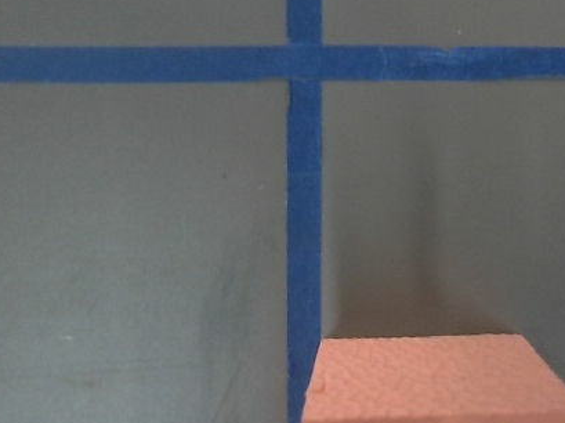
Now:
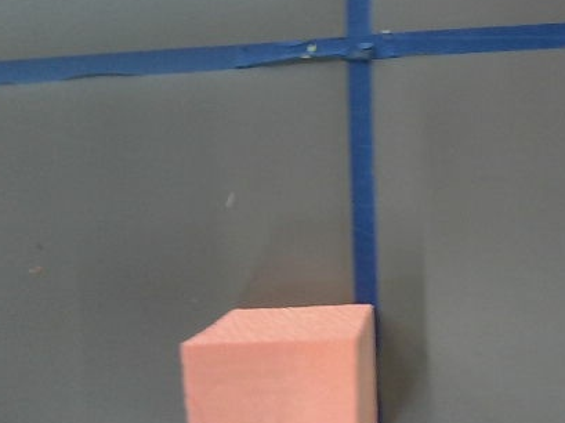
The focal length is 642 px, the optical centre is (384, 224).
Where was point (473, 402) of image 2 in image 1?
out of view
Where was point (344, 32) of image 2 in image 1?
out of view
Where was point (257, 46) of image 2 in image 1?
out of view
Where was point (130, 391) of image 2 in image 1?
out of view
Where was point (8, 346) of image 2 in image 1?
out of view
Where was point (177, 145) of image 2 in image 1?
out of view
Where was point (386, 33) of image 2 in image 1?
out of view
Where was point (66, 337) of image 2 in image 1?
out of view
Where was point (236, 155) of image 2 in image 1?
out of view
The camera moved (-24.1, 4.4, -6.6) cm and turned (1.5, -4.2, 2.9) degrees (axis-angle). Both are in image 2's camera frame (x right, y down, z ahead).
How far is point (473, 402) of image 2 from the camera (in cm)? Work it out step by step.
Match in image 1: out of view, so can't triangulate
Depth by eye ~ 27.0 cm
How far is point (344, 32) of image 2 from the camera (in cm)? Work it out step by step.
Match in image 1: out of view, so can't triangulate
Depth by eye ~ 26.3 cm
